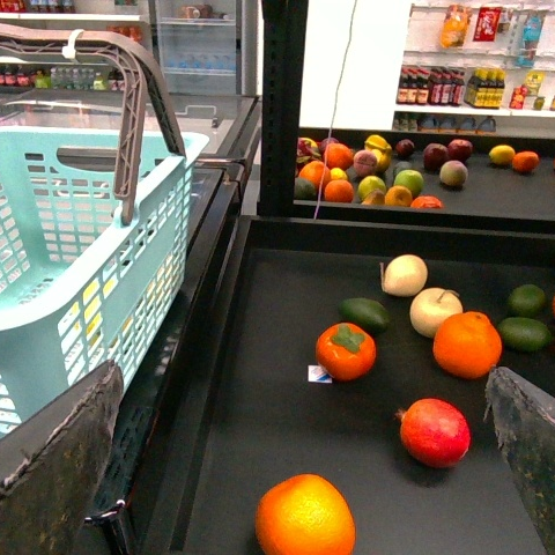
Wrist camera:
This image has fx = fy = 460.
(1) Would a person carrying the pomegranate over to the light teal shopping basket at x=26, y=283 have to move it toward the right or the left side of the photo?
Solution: Left.
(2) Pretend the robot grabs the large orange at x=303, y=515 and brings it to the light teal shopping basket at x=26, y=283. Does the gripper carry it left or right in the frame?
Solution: Left.
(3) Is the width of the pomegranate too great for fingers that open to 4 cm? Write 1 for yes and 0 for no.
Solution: 1
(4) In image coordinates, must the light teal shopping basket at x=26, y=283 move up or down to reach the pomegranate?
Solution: Down.
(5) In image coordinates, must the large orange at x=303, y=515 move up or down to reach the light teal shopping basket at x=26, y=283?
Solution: Up.
